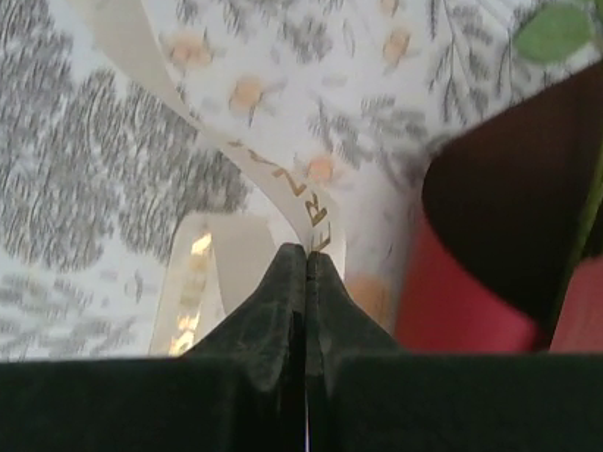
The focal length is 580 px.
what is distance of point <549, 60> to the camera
10.8 inches
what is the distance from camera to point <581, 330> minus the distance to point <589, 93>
-2.9 inches
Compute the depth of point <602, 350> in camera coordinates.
9.4 inches
